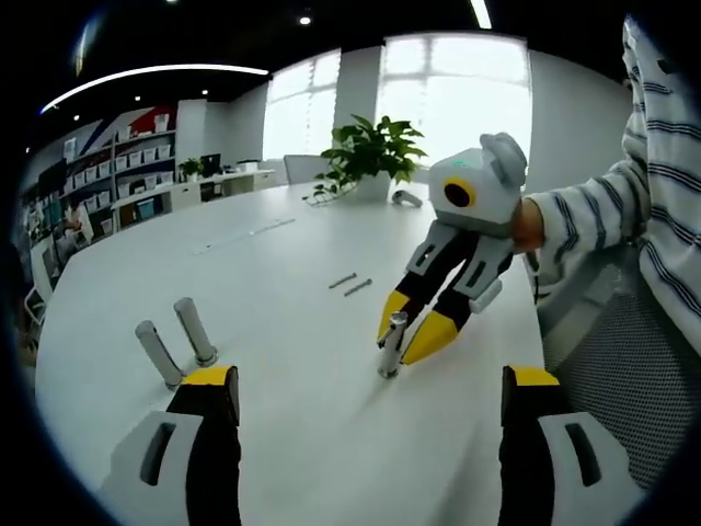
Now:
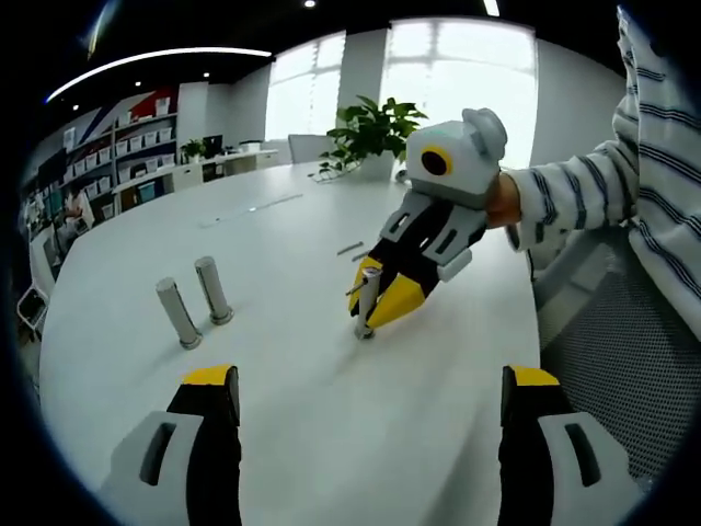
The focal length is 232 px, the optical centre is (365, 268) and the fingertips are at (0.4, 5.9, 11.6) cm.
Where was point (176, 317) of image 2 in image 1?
[158, 360]
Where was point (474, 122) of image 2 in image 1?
[493, 148]
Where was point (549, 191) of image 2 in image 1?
[570, 214]
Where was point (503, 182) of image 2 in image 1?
[526, 209]
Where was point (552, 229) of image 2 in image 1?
[572, 252]
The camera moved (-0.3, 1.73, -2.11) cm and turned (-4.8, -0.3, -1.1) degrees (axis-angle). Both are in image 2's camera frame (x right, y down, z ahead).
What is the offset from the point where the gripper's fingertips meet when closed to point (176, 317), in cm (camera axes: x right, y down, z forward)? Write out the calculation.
In image 1: (158, 360)
Lens distortion: too large to triangulate
Depth by eye ≈ 14.0 cm
Right of the camera ≈ -15.5 cm
Down from the camera ≈ 3.9 cm
From the fingertips = (right, down, depth) − fingertips = (-15.5, 3.9, 14.0) − (0.4, 5.9, 11.6) = (-15.9, -2.0, 2.4) cm
If I closed now, would that point be between the fingertips? no
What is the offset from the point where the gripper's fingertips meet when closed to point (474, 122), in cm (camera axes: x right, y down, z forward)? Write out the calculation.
In image 1: (493, 148)
Lens distortion: too large to triangulate
Depth by eye ≈ 14.0 cm
Right of the camera ≈ 8.5 cm
Down from the camera ≈ -11.4 cm
From the fingertips = (right, down, depth) − fingertips = (8.5, -11.4, 14.0) − (0.4, 5.9, 11.6) = (8.1, -17.3, 2.4) cm
If I closed now, would that point be between the fingertips? no
